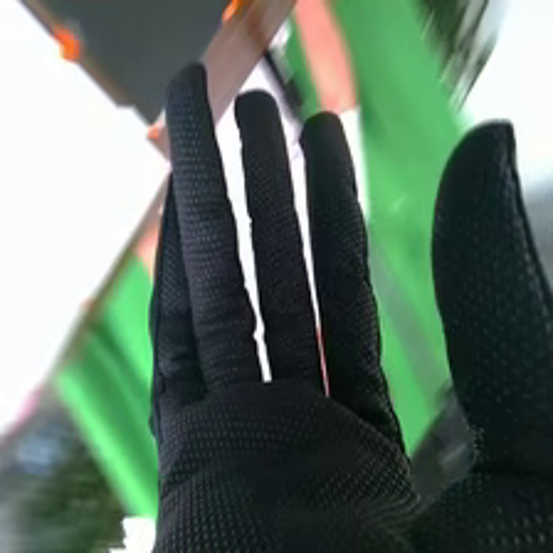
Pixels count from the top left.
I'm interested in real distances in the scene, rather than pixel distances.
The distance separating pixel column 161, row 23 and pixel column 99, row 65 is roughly 54 mm.
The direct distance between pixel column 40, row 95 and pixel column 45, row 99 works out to 4 mm.
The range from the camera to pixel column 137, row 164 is 302 mm.
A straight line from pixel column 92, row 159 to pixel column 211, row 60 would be 134 mm long.
